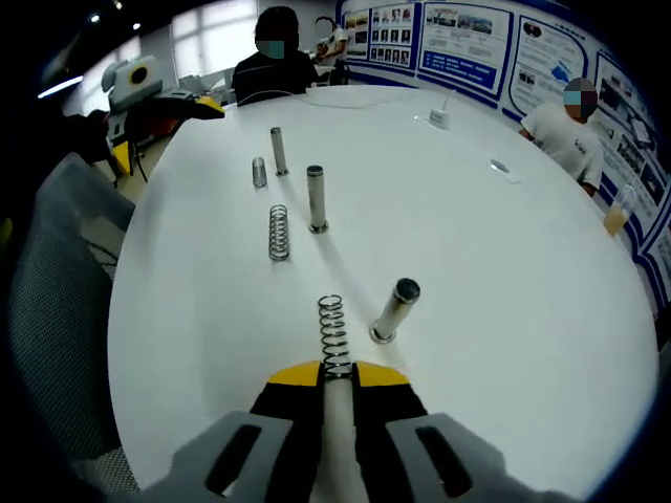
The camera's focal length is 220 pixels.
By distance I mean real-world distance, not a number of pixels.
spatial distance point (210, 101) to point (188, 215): 15 cm
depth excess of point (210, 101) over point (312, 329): 5 cm
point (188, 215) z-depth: 20 cm
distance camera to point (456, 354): 12 cm
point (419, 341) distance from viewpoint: 13 cm
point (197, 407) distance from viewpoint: 10 cm
